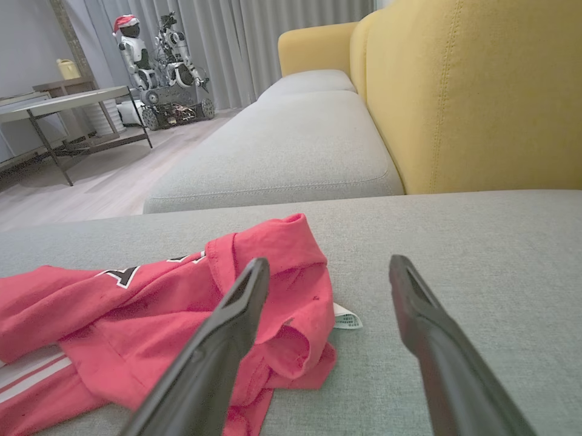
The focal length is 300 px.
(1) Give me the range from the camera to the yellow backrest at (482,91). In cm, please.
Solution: 42.0 cm or so.
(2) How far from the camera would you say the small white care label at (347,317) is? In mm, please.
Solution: I'd say 222 mm.
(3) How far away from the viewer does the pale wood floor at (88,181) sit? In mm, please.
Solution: Looks like 2003 mm.
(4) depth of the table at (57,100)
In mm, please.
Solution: It's 1988 mm away.
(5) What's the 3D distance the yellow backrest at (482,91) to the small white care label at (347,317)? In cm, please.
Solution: ~40.6 cm
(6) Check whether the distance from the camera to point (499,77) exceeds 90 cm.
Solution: No.
